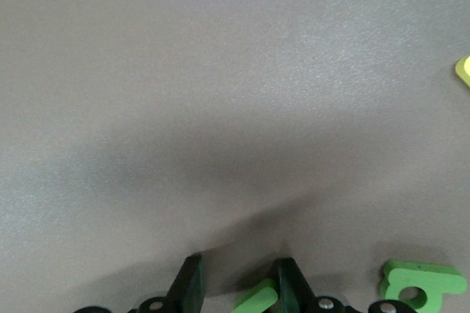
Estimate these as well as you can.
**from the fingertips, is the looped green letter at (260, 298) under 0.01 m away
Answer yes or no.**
No.

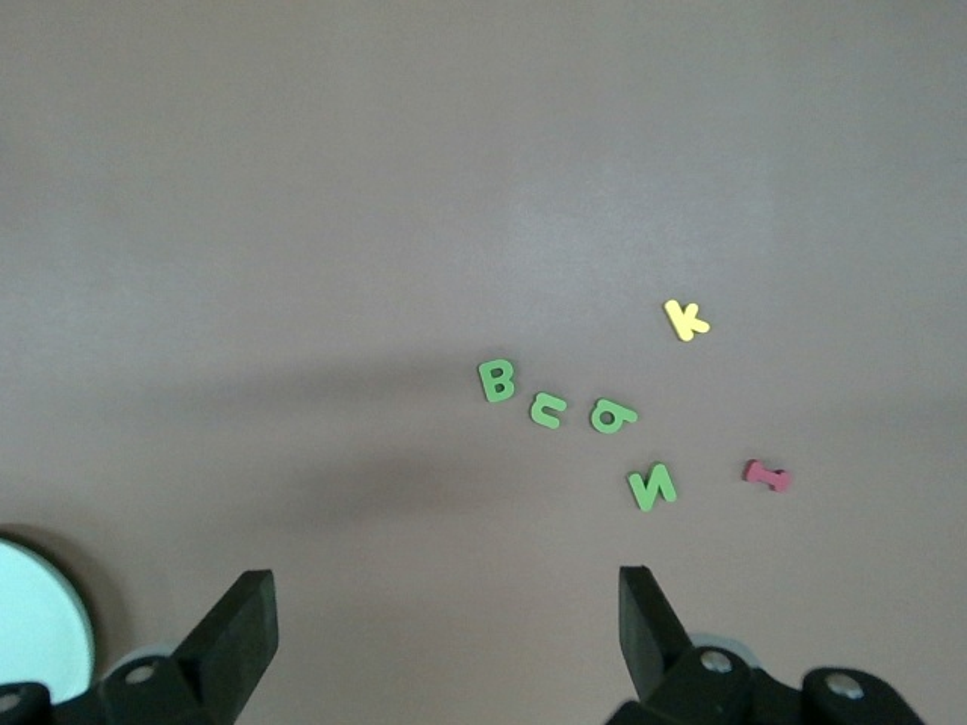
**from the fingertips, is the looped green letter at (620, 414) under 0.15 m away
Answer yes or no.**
No.

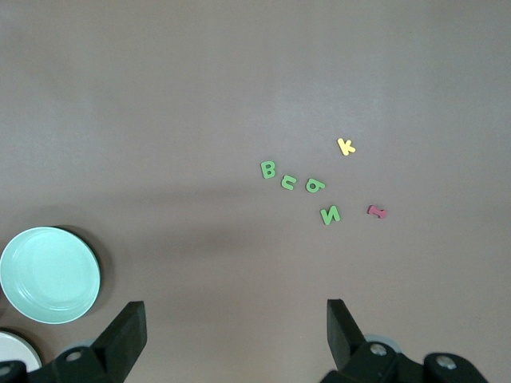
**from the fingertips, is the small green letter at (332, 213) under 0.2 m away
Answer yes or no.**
No.

